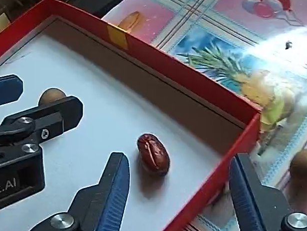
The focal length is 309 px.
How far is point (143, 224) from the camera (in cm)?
16.6
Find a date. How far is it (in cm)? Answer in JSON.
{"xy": [153, 154], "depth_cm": 18.0}
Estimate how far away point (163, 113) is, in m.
0.215
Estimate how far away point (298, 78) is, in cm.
21.7
